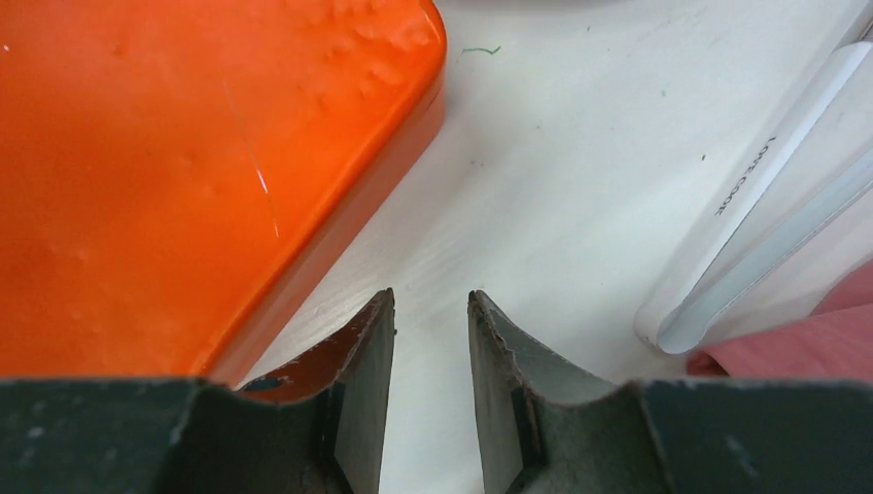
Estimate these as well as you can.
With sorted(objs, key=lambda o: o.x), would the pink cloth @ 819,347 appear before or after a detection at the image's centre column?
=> After.
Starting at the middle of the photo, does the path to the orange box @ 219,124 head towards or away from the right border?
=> Away from.
